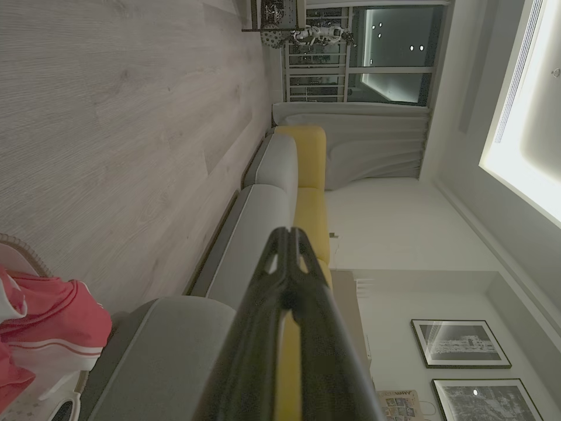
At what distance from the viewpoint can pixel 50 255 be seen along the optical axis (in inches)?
22.28

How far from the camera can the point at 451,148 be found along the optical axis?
3639 millimetres

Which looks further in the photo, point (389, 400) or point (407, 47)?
point (407, 47)

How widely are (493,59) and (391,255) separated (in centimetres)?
246.6

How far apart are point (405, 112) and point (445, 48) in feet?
2.721

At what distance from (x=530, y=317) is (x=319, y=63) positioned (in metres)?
3.469

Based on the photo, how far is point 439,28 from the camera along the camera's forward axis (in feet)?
10.884

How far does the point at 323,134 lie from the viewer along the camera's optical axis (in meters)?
3.053

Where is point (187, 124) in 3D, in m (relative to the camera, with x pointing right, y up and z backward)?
(-0.382, 0.357, -1.183)

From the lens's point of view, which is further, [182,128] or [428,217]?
[428,217]

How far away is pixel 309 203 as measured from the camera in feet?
9.424

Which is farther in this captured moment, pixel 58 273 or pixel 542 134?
pixel 542 134

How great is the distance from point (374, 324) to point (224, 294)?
1717 mm

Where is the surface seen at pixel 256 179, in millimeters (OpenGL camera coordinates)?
(-172, 218, -2017)

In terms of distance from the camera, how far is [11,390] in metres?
0.396

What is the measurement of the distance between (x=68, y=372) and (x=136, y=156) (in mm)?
581

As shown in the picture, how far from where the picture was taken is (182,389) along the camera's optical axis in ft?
1.811

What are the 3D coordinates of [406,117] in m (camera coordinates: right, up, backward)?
(1.636, 1.210, -3.584)

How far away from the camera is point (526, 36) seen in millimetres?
2424

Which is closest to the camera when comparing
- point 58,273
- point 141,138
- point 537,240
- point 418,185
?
point 58,273

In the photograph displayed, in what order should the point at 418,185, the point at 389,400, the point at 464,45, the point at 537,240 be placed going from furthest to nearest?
the point at 418,185, the point at 464,45, the point at 537,240, the point at 389,400

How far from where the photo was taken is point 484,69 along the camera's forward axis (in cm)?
302.8

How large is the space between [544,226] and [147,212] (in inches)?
116.71
